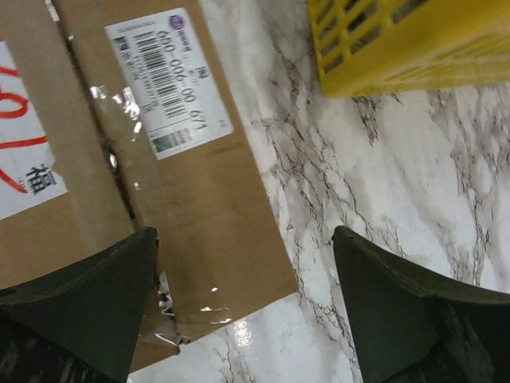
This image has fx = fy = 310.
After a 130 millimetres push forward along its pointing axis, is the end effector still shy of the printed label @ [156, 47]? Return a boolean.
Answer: False
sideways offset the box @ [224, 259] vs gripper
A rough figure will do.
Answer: Maybe 12 millimetres left.
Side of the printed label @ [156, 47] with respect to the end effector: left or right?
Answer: Left, no doubt.
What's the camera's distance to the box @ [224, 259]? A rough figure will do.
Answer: Maybe 177 millimetres.
